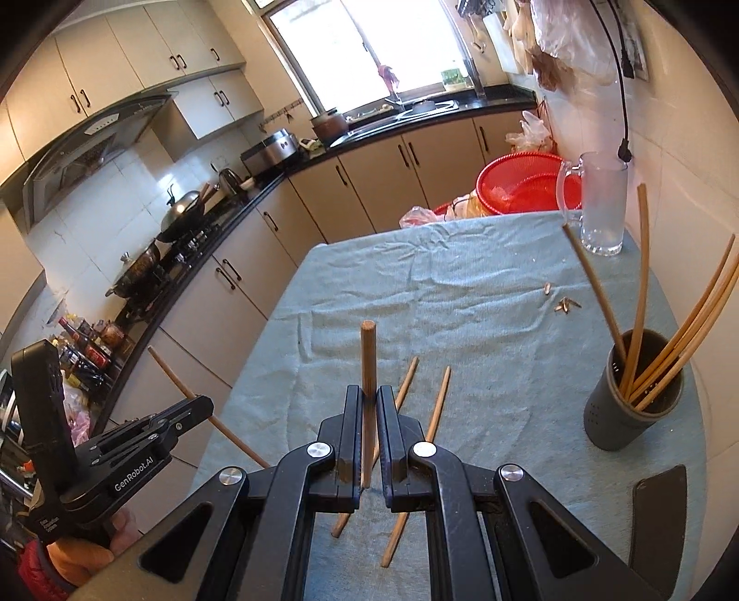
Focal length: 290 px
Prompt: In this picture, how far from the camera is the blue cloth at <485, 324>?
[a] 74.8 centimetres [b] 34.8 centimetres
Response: b

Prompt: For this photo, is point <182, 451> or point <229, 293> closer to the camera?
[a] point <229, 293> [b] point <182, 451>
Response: b

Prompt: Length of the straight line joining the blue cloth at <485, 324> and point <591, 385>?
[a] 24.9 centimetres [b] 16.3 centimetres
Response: b

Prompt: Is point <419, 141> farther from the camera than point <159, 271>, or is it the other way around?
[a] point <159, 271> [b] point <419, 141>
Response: b

